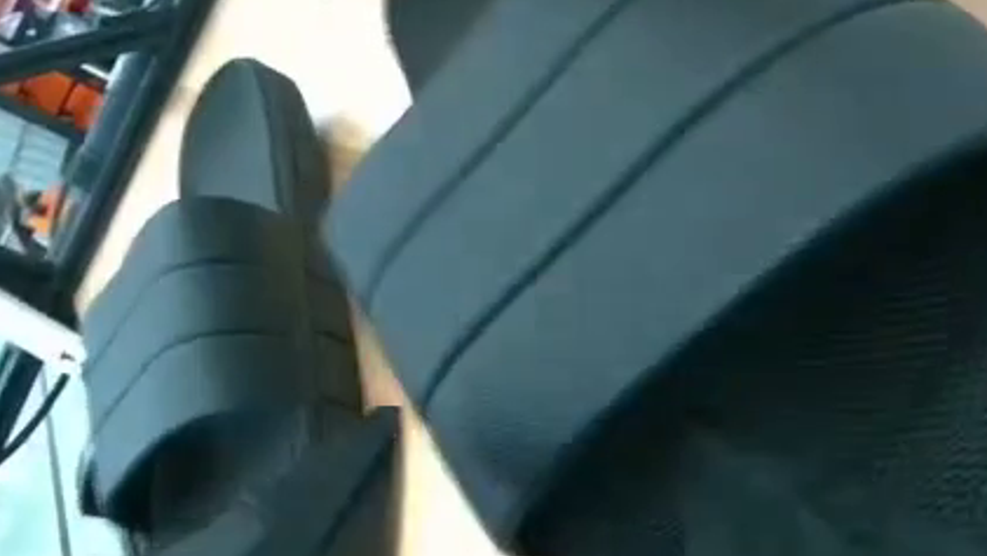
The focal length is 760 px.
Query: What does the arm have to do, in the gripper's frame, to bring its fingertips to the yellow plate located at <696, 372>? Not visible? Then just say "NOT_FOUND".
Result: NOT_FOUND
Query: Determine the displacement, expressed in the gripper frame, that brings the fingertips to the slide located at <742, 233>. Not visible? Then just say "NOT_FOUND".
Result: 2.5 centimeters to the right, 3.0 centimeters up and 0.1 centimeters back, relative to the hand.
